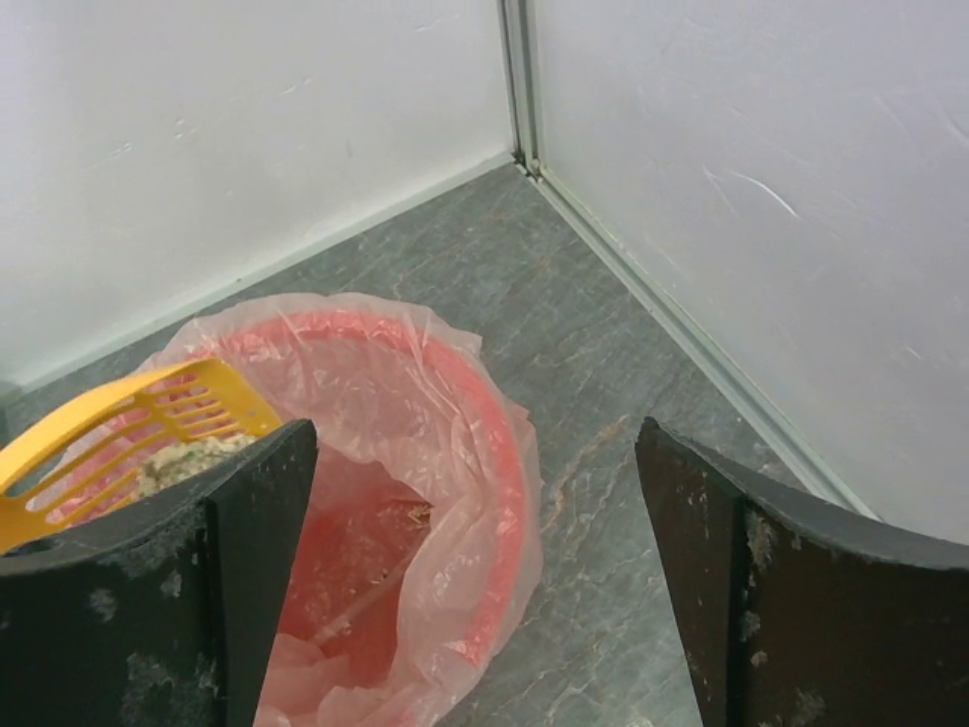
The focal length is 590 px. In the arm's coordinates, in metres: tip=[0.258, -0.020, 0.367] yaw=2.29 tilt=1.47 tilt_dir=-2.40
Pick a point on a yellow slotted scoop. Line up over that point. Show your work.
Yellow slotted scoop: pixel (197, 400)
Spot straight below the gripper: (532, 579)
Offset right in the image ~ -0.117 m
Offset up in the image ~ 0.048 m
Image right, in the arm's axes = (cos(yaw), sin(yaw)) = (cos(2.29), sin(2.29)) = (-0.659, 0.752)
Image up, in the arm's axes = (-sin(yaw), cos(yaw)) = (-0.752, -0.659)
Move = offset right * image right + offset up * image up = -0.117 * (-0.659, 0.752) + 0.048 * (-0.752, -0.659) = (0.041, -0.120) m
Goal = tip + move = (0.258, -0.020) + (0.041, -0.120) = (0.299, -0.140) m
Distance to move = sqrt(0.041**2 + (-0.120)**2) = 0.127 m
Lined up to begin with (within 0.02 m)? 0.127 >= 0.02, so no
